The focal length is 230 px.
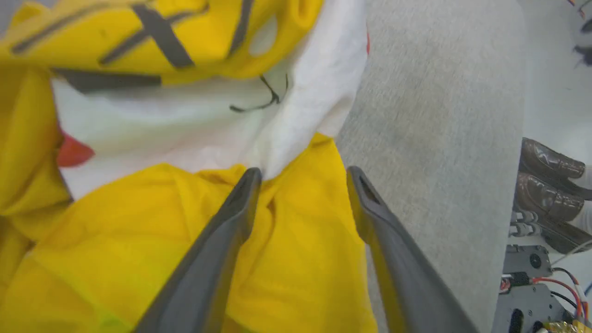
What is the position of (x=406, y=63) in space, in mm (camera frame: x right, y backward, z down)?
(90, -181, -77)

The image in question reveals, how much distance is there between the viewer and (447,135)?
0.17 meters

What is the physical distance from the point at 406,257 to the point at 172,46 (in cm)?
9.6

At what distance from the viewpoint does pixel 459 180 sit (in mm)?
157

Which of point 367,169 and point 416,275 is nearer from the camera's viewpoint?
point 416,275

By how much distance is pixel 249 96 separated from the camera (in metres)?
0.11

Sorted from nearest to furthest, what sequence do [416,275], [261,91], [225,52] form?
[416,275]
[225,52]
[261,91]

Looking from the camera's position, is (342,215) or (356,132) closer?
(342,215)

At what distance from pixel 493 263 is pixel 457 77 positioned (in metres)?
0.15

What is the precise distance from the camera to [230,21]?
7.5cm

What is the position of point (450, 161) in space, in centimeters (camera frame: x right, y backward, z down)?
(11.1, -16.0, 0.2)

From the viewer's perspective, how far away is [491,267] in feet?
0.48

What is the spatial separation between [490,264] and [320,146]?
14.1cm

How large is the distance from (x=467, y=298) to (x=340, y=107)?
14.3 cm

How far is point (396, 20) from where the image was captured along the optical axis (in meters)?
0.20

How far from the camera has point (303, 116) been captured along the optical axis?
0.11m

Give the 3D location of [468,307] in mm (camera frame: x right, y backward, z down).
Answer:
(108, -135, 93)

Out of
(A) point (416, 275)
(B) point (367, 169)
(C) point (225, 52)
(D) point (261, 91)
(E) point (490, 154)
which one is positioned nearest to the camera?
(A) point (416, 275)

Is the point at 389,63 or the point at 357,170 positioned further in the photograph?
the point at 389,63

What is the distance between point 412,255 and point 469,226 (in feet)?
0.40

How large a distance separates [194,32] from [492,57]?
27.6 centimetres

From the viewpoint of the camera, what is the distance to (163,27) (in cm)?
6.9

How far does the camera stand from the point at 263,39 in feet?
0.28
